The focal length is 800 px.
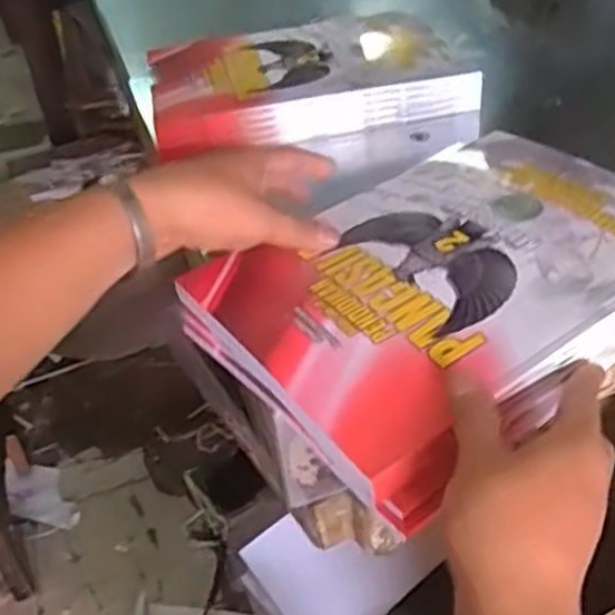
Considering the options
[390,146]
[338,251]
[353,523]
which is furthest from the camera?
[390,146]

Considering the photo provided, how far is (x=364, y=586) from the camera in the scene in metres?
0.92

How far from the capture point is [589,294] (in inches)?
18.25

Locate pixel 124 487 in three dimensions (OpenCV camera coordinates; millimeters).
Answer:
(-324, 319, 1444)

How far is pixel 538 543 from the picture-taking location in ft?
1.05

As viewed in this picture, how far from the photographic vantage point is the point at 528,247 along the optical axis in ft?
1.63

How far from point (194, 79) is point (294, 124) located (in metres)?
0.13

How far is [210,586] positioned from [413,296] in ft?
3.10

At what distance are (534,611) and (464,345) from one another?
0.17 m

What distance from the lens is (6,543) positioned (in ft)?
3.87

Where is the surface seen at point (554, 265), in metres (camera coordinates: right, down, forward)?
(0.150, -0.025, 0.482)

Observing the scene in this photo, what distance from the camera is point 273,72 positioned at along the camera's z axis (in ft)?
2.44

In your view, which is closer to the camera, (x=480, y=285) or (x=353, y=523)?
(x=480, y=285)

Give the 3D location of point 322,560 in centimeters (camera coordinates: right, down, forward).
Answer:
(1.8, 29.2, 93.1)

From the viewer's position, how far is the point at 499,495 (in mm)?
338

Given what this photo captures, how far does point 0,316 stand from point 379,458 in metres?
0.20

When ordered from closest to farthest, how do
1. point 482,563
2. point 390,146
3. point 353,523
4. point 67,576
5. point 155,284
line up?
1. point 482,563
2. point 353,523
3. point 390,146
4. point 67,576
5. point 155,284

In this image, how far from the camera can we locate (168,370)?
5.427 ft

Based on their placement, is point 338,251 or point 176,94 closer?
point 338,251

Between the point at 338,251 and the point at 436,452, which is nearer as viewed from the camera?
the point at 436,452

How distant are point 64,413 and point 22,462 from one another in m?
0.13

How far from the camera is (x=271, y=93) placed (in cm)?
70.7

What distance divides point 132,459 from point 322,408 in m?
1.13
